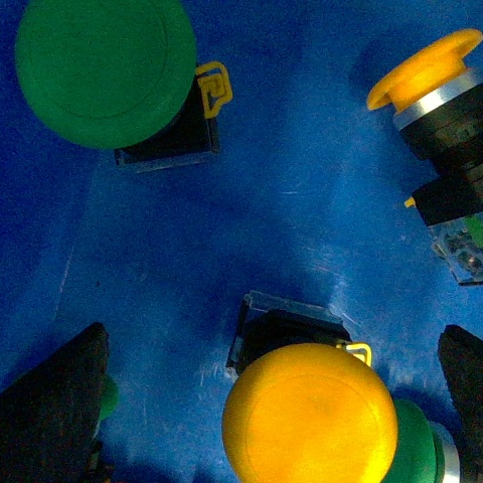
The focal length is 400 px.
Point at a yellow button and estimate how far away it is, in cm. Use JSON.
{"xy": [309, 422], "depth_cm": 8.2}
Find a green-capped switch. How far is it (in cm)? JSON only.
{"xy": [106, 70], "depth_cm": 8.6}
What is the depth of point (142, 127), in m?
0.087
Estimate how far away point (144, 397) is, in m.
0.156
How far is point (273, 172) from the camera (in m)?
0.154
